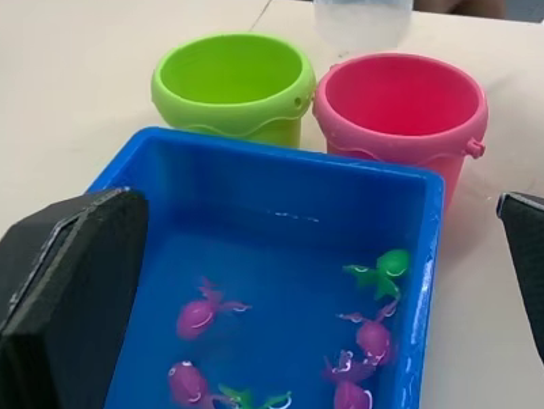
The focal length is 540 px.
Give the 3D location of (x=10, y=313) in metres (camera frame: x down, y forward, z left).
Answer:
(0.012, 0.060, 0.028)

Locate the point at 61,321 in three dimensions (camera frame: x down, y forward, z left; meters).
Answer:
(0.013, 0.063, 0.024)

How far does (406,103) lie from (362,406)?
23.5cm

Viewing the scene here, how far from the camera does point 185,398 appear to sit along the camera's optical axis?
0.908ft

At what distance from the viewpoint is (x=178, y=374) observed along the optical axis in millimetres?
282

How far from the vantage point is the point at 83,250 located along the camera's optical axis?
69 millimetres

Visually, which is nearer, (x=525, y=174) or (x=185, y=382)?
(x=185, y=382)

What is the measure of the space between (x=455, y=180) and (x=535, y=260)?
0.28m

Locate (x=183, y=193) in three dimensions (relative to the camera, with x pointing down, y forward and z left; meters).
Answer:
(-0.008, 0.378, 0.061)

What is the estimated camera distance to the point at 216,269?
1.157 ft

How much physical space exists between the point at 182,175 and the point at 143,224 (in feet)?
0.91

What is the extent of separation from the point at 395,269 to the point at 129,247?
250 millimetres

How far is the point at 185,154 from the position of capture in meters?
0.36

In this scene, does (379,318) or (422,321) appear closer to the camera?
(422,321)

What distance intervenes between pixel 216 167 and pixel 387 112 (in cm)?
14.8

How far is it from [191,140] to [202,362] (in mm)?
140

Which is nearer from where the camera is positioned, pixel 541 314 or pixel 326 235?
pixel 541 314

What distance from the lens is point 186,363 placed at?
0.29 meters

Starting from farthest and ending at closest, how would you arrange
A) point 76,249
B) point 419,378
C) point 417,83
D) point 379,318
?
point 417,83
point 379,318
point 419,378
point 76,249

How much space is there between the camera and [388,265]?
31.8 cm

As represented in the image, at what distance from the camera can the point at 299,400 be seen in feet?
0.91

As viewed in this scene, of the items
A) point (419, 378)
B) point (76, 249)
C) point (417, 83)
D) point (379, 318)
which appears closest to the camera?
point (76, 249)

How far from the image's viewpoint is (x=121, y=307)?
85 mm
